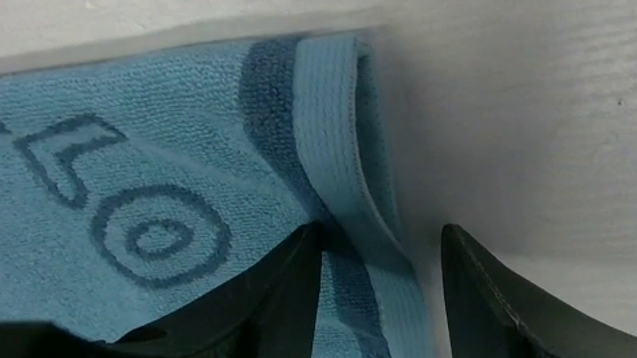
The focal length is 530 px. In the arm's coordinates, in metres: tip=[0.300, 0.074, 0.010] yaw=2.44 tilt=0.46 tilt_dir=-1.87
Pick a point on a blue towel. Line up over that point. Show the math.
Blue towel: at (116, 188)
Spot straight below the gripper: (380, 236)
Gap right in the picture ≈ -0.073 m
Gap up in the picture ≈ 0.015 m
Picture right, in the arm's axes = (cos(yaw), sin(yaw)) = (cos(2.44), sin(2.44)) = (-0.764, 0.645)
Picture up, in the arm's axes = (-sin(yaw), cos(yaw)) = (-0.645, -0.764)
Move = gap right × picture right + gap up × picture up = -0.073 × (-0.764, 0.645) + 0.015 × (-0.645, -0.764) = (0.046, -0.059) m
Target = tip + move = (0.300, 0.074) + (0.046, -0.059) = (0.346, 0.015) m
Distance to move = √(0.046² + (-0.059)²) = 0.075 m
Lined up before the move (within 0.02 m)? 0.075 ≥ 0.02, so no
